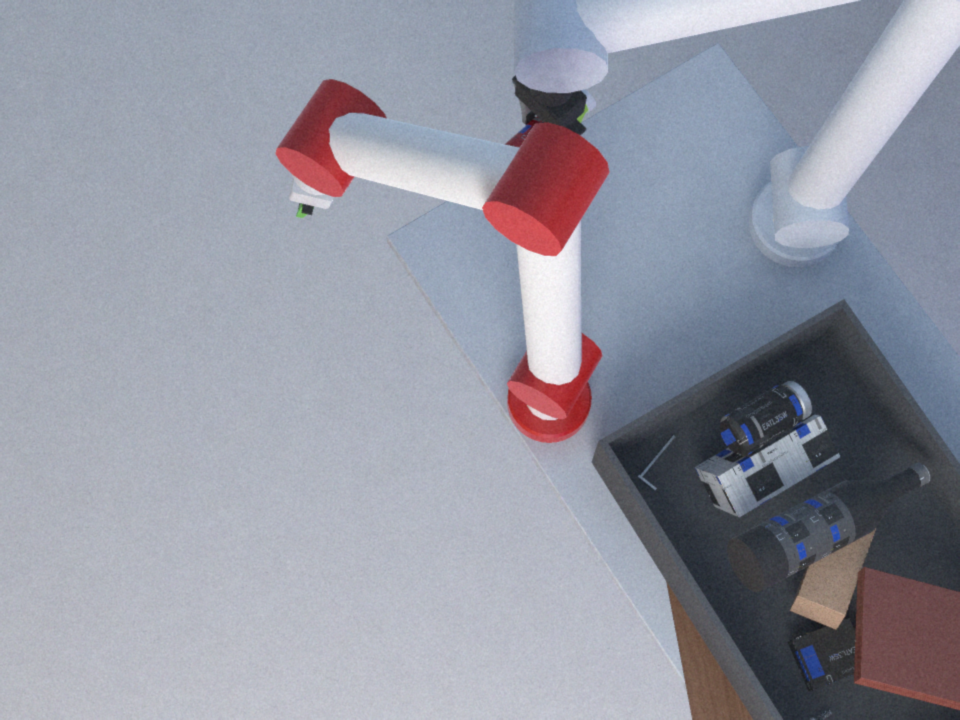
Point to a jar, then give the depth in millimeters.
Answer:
[765, 418], 2016 millimeters

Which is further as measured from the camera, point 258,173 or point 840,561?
point 258,173

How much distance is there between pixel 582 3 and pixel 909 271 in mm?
1679

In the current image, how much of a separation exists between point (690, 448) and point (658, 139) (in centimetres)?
48.4

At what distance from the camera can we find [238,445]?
3.002 meters

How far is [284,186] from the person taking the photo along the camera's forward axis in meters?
3.170

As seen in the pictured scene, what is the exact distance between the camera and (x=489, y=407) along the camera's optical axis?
3.029 meters

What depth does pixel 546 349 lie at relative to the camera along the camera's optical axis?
6.048 feet

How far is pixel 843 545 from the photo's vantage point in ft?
6.480

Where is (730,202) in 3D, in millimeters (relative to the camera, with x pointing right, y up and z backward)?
(374, 235, -2265)

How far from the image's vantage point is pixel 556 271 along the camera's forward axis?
1618mm

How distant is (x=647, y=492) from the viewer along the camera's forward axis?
2127 mm

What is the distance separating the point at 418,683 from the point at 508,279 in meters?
0.983

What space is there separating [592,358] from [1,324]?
61.29 inches

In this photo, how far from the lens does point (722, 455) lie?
210.0 centimetres

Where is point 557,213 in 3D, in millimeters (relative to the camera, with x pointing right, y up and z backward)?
(75, 142, -1464)

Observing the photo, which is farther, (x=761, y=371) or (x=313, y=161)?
(x=761, y=371)

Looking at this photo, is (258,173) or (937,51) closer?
(937,51)
